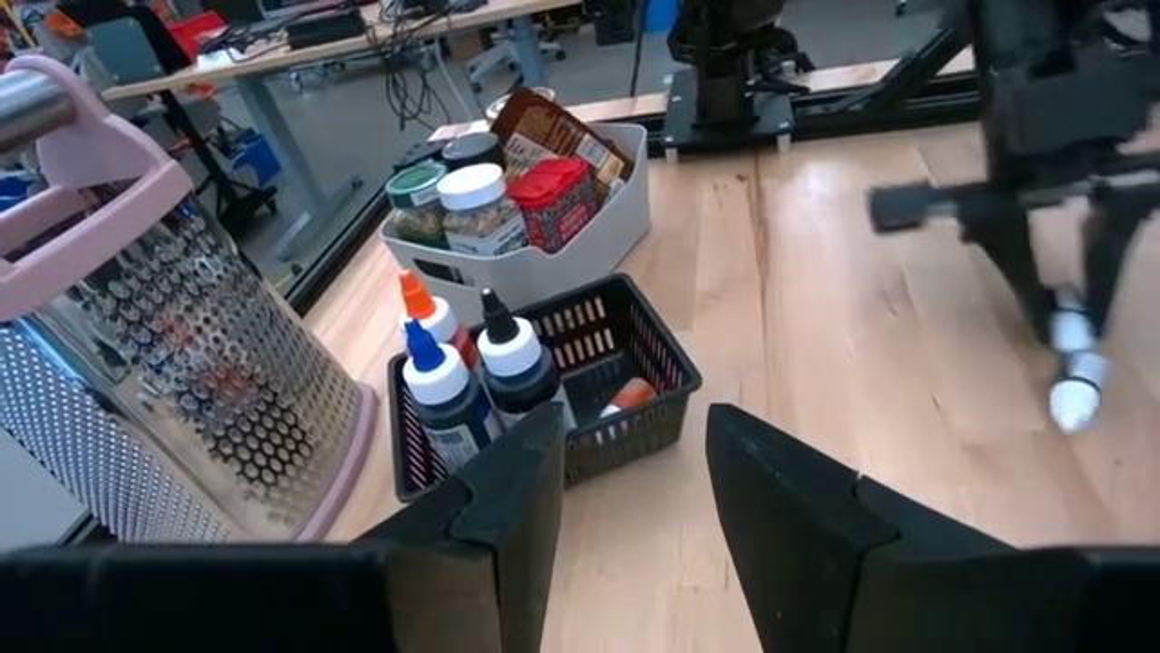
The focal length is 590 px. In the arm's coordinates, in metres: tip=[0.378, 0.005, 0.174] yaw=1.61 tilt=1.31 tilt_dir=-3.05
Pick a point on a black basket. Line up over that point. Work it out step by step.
Black basket: at (606, 336)
Where the gripper would land: below the image
Gap right in the image ≈ -0.026 m
Gap up in the image ≈ 0.230 m
Image right, in the arm's axes = (cos(yaw), sin(yaw)) = (cos(1.61), sin(1.61)) = (-0.039, 0.999)
Image up, in the arm's axes = (-sin(yaw), cos(yaw)) = (-0.999, -0.039)
Move = gap right · image right + gap up · image up = -0.026 · (-0.039, 0.999) + 0.230 · (-0.999, -0.039) = (-0.229, -0.035) m
Target = tip + move = (0.378, 0.005) + (-0.229, -0.035) = (0.149, -0.030) m
Distance to move = √((-0.229)² + (-0.035)²) = 0.232 m
Lined up to begin with (within 0.02 m)? 0.232 ≥ 0.02, so no
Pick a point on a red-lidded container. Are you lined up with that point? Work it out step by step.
Red-lidded container: at (553, 191)
Where the gripper would land: below the image
Gap right in the image ≈ -0.050 m
Gap up in the image ≈ 0.316 m
Image right, in the arm's axes = (cos(yaw), sin(yaw)) = (cos(1.61), sin(1.61)) = (-0.039, 0.999)
Image up, in the arm's axes = (-sin(yaw), cos(yaw)) = (-0.999, -0.039)
Move = gap right · image right + gap up · image up = -0.050 · (-0.039, 0.999) + 0.316 · (-0.999, -0.039) = (-0.314, -0.062) m
Target = tip + move = (0.378, 0.005) + (-0.314, -0.062) = (0.064, -0.057) m
Distance to move = √((-0.314)² + (-0.062)²) = 0.320 m
Lined up (within 0.02 m)? 0.320 ≥ 0.02, so no
